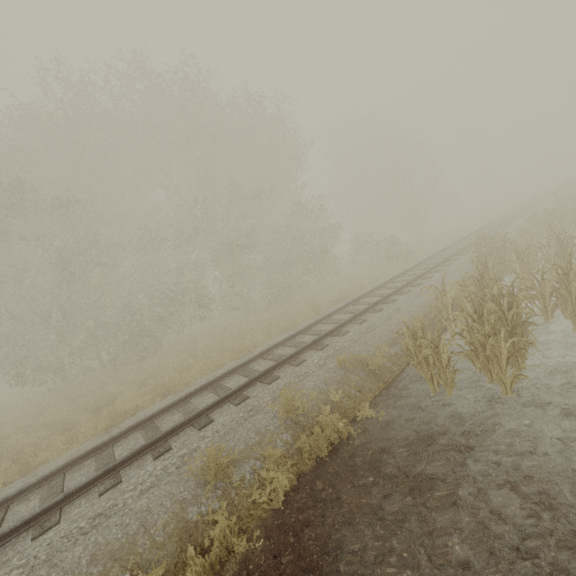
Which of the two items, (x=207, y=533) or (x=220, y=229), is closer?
(x=207, y=533)

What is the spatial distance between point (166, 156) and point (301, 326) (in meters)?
14.7

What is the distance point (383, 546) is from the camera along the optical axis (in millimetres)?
3654

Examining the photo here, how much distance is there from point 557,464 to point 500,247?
394 inches

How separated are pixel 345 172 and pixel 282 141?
16641mm

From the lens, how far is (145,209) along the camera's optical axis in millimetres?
21203

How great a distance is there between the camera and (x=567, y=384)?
532 cm

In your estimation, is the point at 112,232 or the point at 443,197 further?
the point at 443,197

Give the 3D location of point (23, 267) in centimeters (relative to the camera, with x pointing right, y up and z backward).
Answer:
(-1392, 107, -1517)

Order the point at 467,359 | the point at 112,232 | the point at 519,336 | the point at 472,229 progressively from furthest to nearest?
the point at 472,229 > the point at 112,232 > the point at 467,359 > the point at 519,336

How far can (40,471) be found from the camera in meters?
7.52

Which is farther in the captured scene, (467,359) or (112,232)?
(112,232)

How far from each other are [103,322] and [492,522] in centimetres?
1938

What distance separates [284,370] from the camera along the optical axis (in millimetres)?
8195

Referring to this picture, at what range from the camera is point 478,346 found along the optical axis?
586 centimetres

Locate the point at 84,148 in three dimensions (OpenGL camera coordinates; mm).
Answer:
(-11834, 8072, -16719)

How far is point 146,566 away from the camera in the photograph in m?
4.13

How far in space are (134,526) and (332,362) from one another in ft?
17.5

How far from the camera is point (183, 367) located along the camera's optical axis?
13000 millimetres

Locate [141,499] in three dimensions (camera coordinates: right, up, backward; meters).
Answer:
(-2.60, -3.76, -5.11)

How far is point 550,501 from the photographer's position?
3.56 meters

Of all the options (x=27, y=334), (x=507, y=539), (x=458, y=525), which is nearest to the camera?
(x=507, y=539)
